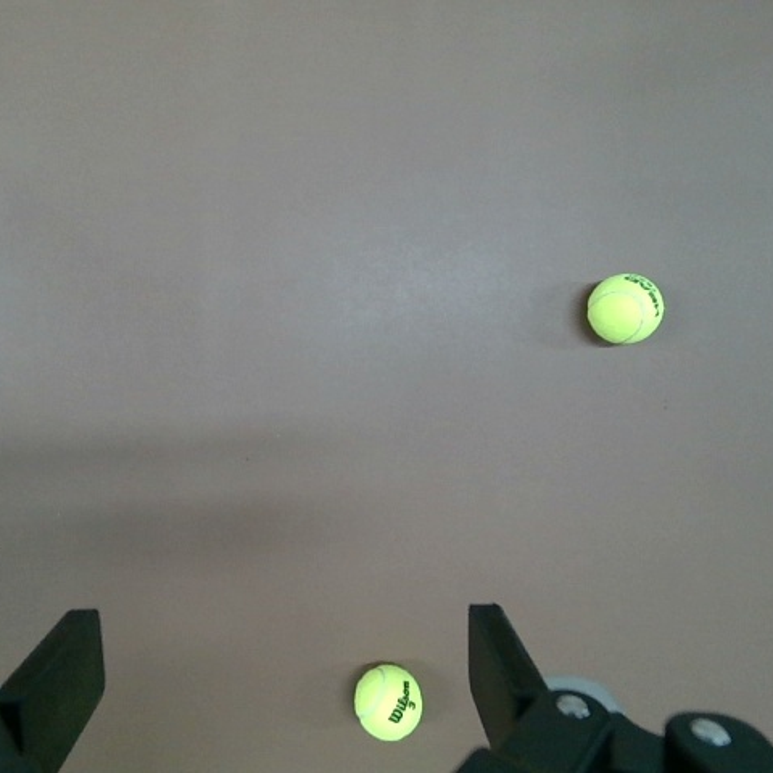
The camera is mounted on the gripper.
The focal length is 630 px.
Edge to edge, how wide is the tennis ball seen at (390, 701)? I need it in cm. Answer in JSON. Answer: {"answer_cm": 6.5}
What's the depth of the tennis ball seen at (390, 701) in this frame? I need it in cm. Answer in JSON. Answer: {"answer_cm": 60.1}
